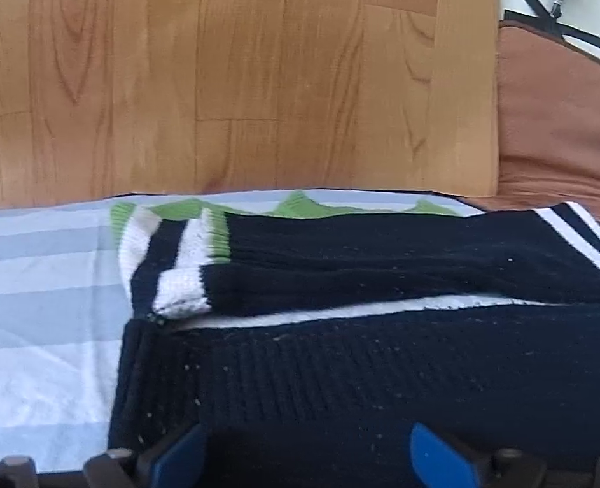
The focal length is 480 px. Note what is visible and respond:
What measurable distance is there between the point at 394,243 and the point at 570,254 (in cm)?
14.6

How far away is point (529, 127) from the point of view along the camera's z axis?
0.59 metres

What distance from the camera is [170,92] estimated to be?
475mm

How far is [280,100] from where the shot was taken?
509 mm

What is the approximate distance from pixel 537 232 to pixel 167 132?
37.3 centimetres

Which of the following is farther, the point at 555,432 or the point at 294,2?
the point at 294,2

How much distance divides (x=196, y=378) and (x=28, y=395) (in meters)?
0.08

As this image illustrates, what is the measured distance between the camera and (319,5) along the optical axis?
0.48 m

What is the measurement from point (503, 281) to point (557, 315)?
4.4 centimetres

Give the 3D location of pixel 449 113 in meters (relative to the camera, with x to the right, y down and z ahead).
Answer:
(0.182, -0.168, 0.559)

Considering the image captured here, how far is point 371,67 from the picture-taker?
0.52 m

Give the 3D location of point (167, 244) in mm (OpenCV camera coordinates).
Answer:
(-85, -1, 297)

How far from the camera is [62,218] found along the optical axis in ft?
1.35

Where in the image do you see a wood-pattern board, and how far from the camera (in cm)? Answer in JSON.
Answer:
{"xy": [177, 41], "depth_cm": 45.7}

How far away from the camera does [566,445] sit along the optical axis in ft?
0.53

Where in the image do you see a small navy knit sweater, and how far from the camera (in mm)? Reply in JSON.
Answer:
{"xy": [431, 379], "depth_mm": 195}

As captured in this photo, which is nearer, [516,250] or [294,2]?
[516,250]

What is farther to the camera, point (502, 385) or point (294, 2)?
point (294, 2)

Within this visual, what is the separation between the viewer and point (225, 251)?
0.28m
